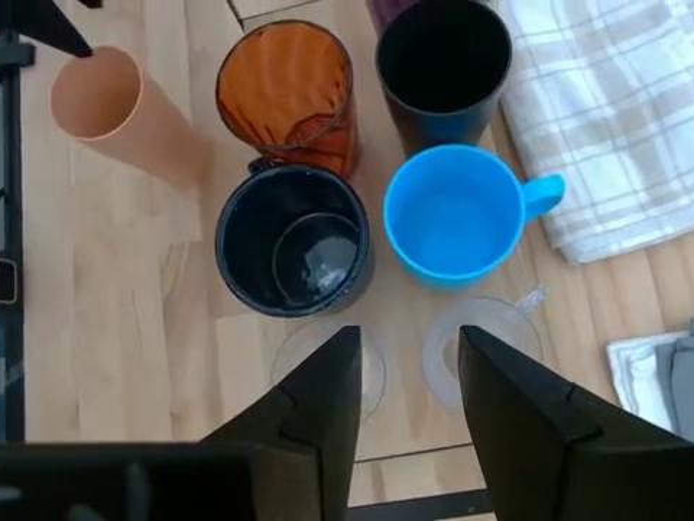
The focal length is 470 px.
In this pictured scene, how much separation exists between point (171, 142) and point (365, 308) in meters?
0.218

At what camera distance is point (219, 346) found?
0.437 metres

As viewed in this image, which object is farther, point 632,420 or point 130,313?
point 130,313

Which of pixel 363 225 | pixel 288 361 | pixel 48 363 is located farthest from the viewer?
pixel 48 363

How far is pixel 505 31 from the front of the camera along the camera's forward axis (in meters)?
0.258

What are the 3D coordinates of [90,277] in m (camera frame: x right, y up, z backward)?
(-0.255, -0.017, -0.475)

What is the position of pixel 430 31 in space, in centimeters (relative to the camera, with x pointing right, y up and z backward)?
(5.1, 14.1, -28.5)

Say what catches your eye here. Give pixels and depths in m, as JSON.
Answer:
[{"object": "navy mug", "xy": [292, 238], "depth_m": 0.393}, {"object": "faceted orange cup", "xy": [286, 94], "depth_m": 0.349}, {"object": "checked towel", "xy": [636, 117], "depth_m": 0.373}, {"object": "black cup", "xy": [441, 58], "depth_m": 0.305}, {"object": "blue mug", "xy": [456, 217], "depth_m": 0.366}]

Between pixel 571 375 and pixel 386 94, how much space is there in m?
0.276

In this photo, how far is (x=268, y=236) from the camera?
0.368 meters

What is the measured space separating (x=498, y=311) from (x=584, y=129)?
17.5 cm

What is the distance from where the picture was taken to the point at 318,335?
41.7 cm

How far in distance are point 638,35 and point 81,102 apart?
0.463m

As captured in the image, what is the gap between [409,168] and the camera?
30.0 centimetres

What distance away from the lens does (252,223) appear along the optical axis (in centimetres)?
34.0

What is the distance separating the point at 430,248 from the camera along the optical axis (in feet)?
1.237

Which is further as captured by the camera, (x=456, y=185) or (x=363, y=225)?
(x=456, y=185)

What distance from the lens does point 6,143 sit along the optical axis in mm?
520
